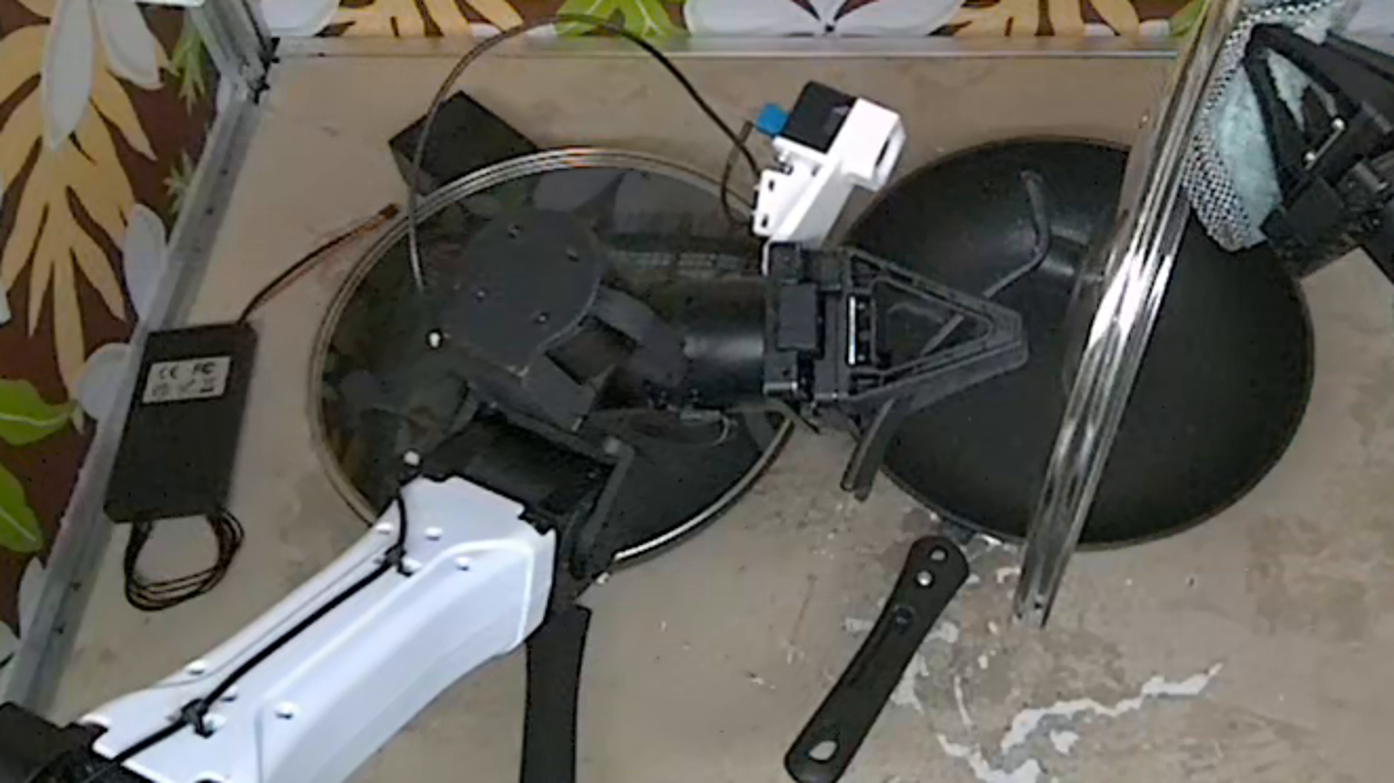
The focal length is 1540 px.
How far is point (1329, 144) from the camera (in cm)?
61.5
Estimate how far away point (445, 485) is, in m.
0.608
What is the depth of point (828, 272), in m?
0.631
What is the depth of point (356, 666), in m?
0.511
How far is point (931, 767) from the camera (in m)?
0.876
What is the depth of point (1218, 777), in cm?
87.6
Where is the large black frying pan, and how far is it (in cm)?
(575, 339), 58.0 cm
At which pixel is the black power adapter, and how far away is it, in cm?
(186, 428), 100.0 cm
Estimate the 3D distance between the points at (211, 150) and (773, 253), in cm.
79.2
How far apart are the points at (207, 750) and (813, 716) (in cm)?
37.4
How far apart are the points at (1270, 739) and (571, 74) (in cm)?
72.1
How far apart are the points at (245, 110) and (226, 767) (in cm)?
89.4
